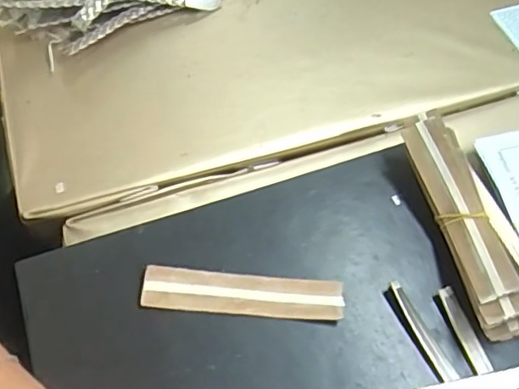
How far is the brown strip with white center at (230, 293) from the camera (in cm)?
34.1
